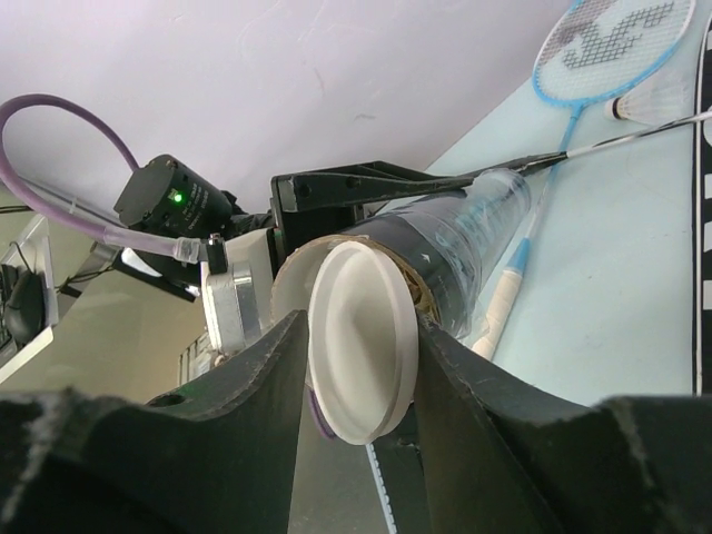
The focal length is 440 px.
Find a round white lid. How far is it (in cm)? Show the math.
Pixel: (362, 312)
Edges: (363, 245), (363, 443)
Apparent size = 443 - 245 = 198 px
Physical size: about 6.7 cm
Depth = focal length * physical size / apparent size = 440 * 6.7 / 198 = 14.9 cm
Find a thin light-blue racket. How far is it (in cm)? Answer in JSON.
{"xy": [606, 45], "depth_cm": 59.1}
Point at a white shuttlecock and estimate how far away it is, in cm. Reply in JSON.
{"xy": [661, 99], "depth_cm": 50.0}
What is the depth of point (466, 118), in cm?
76.3
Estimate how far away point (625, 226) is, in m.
0.469
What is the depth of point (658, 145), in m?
0.482
